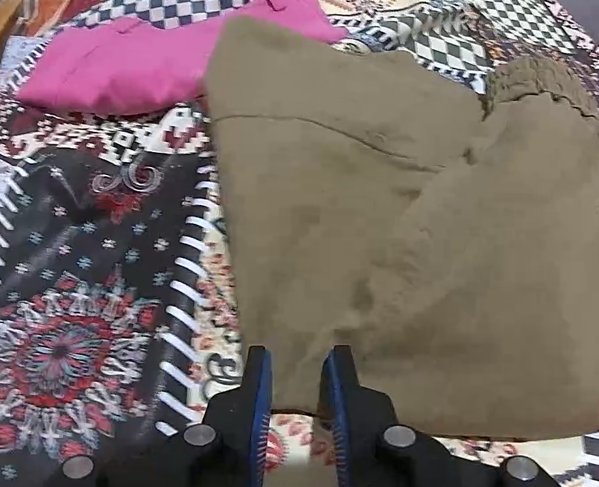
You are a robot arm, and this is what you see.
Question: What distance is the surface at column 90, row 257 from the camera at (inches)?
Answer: 7.6

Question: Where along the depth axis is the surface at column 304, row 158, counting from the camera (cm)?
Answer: 15.4

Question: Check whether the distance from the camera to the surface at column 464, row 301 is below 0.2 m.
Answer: Yes

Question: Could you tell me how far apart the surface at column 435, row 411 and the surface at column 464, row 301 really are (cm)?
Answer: 3.6

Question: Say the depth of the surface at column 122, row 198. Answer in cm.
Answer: 20.7

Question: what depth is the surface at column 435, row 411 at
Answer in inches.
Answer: 4.5

